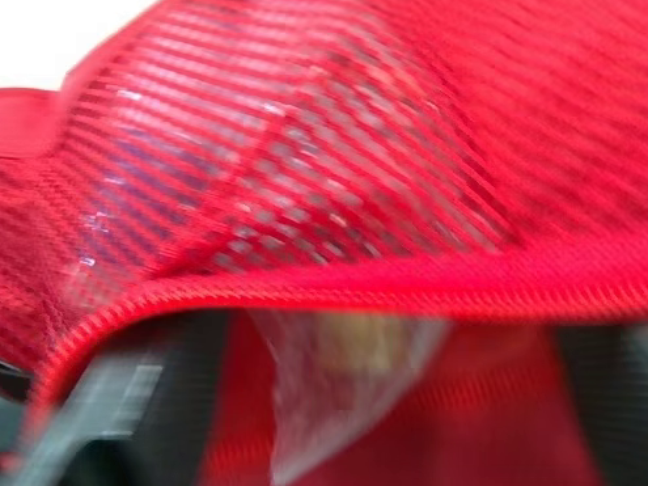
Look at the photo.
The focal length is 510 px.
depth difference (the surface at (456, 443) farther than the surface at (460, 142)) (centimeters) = 2.1
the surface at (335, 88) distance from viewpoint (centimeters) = 9.9
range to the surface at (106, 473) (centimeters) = 5.9
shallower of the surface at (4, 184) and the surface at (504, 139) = surface at (504, 139)
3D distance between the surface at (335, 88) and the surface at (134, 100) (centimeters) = 4.9
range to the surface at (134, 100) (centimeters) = 11.8
